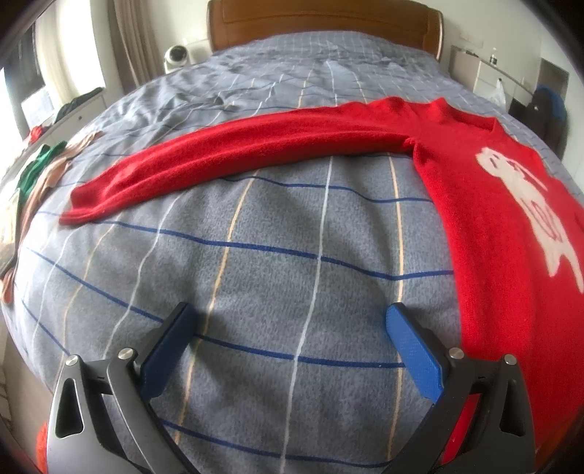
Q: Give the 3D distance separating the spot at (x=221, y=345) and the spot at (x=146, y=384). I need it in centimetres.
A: 3.9cm
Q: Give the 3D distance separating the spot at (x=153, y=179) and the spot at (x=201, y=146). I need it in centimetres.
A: 5.2cm
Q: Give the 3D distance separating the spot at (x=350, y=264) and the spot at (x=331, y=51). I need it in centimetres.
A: 124.4cm
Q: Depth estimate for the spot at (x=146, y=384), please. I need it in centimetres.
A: 5.0cm
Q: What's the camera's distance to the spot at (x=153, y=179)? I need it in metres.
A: 0.139m
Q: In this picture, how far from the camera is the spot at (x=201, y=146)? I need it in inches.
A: 6.6in
